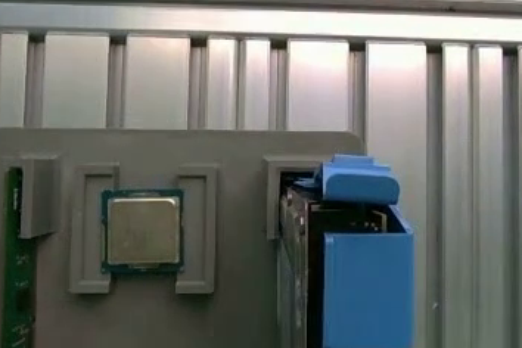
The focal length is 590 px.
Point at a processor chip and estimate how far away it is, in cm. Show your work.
Position in the image: (142, 218)
Edge pixels: (142, 190), (142, 272)
Span in pixels = 272 - 190 = 82 px
Real span: about 3.6 cm
Distance = focal length * real span / span in pixels = 590 * 3.6 / 82 = 25.9 cm
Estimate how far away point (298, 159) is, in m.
0.27
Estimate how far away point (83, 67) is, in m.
0.28
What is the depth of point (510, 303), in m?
0.29
